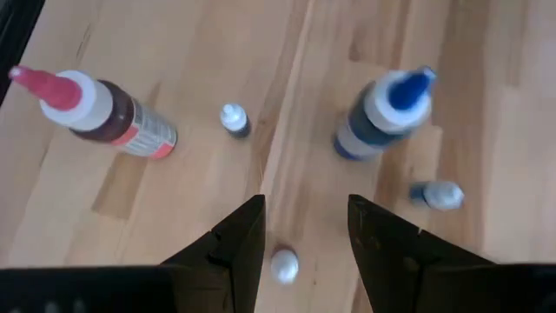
Question: which is farther from the gripper fingertips, the blue-capped bottle at (381,113) or the red-capped bottle at (95,109)?
Answer: the red-capped bottle

Question: To put the tiny white-capped bottle at (284,264) at the blue-capped bottle at (381,113), which way in the frame must it move? Answer with up or down.
Answer: up

Question: Would a person carrying the blue-capped bottle at (381,113) over to the tiny white-capped bottle at (284,264) have to move it toward the right or the left side of the photo?
Answer: left

Question: Is it true that advancing the gripper 11 cm would make its fingertips overshoot the tiny white-capped bottle at (284,264)?
Answer: yes

